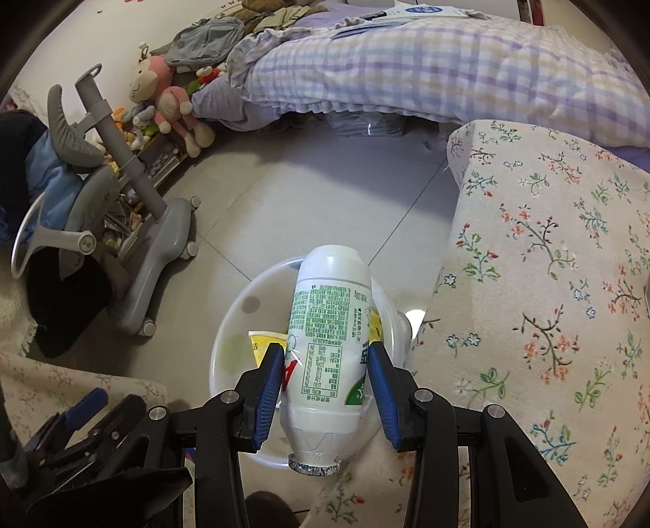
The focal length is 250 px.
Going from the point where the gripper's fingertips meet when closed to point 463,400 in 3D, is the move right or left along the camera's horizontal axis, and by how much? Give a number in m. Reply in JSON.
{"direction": "right", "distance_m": 0.084}

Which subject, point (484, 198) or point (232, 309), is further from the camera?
point (232, 309)

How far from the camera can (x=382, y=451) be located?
13.3cm

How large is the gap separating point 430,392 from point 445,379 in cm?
7.6

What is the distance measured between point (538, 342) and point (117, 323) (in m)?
1.049

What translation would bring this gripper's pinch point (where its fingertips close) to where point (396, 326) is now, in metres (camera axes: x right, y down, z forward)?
(0.044, -0.010, 0.028)

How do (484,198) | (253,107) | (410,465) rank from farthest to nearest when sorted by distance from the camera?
1. (253,107)
2. (484,198)
3. (410,465)

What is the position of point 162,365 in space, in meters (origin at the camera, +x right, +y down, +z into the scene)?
(-0.516, 0.249, 0.634)

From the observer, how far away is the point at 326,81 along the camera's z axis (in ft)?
1.415

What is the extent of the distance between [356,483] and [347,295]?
127 mm

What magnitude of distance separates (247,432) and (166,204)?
103.9 cm

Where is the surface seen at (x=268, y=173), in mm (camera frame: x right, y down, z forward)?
(-219, -422, 859)

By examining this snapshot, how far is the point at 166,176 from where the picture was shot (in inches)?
44.84

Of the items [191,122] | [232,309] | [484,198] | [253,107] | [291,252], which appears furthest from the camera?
[191,122]

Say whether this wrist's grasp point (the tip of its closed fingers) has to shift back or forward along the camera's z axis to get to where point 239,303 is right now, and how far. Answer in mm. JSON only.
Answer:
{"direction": "forward", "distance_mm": 118}

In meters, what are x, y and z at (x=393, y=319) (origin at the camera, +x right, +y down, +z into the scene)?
(0.043, 0.022, 0.160)

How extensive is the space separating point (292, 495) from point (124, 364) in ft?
2.621

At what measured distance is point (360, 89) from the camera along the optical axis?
39.2 centimetres

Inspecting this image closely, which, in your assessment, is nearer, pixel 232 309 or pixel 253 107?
pixel 232 309

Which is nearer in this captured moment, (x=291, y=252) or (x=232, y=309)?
(x=232, y=309)

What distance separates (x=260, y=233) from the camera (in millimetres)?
719

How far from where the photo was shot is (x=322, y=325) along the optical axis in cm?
11.1

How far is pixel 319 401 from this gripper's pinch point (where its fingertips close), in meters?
0.033

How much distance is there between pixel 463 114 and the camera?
30.5 centimetres

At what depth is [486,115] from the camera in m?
0.271

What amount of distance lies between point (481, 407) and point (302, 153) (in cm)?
94.2

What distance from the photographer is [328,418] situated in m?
0.097
